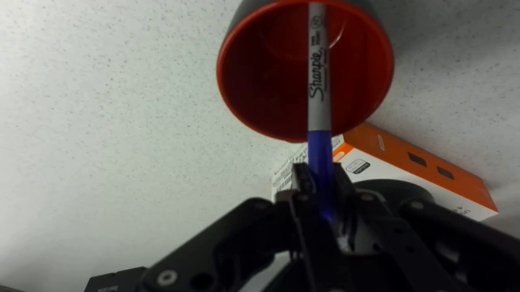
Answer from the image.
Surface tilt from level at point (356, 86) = 84 degrees
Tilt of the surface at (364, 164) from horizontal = 1 degree
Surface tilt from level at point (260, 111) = 88 degrees
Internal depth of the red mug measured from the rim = 7.8 centimeters
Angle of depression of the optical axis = 42 degrees
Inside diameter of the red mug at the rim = 7.8 centimeters
